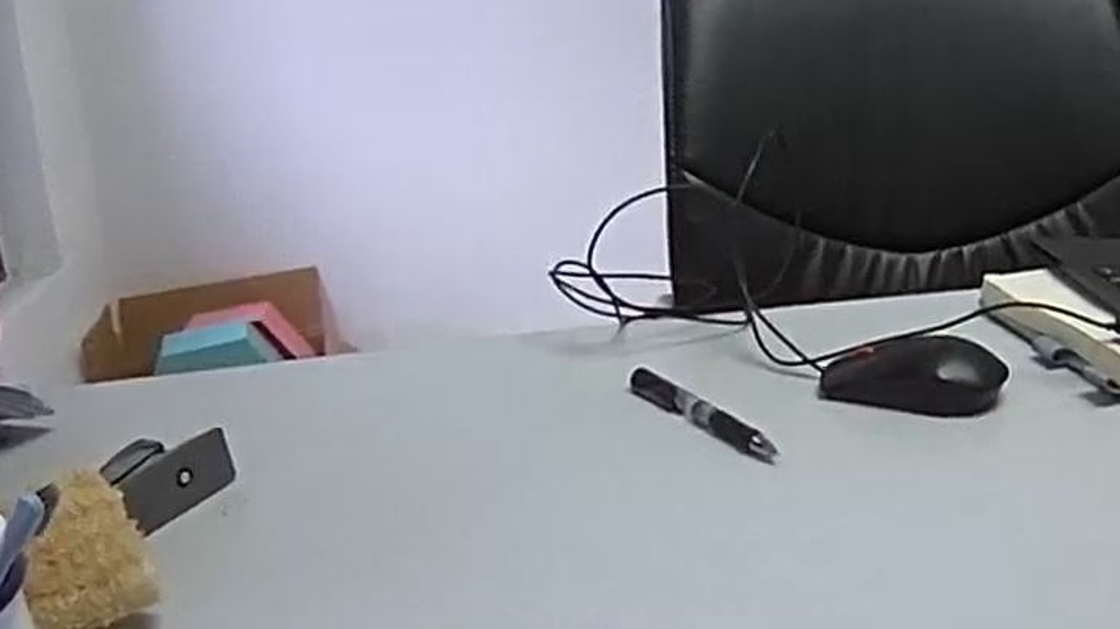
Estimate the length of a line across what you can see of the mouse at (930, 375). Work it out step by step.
Physical size ≈ 10.8 cm
Opposite edges: (821, 375), (1007, 375)
Size in pixels = 1007 - 821 = 186 px
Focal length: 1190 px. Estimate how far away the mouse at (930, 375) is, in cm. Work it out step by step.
Distance from the camera = focal length · physical size / size in pixels = 1190 · 10.8 / 186 = 69.1 cm
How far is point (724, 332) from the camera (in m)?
0.79
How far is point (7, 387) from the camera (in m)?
0.70
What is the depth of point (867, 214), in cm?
109.2
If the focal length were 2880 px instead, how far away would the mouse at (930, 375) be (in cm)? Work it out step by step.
Distance from the camera = focal length · physical size / size in pixels = 2880 · 10.8 / 186 = 167.2 cm
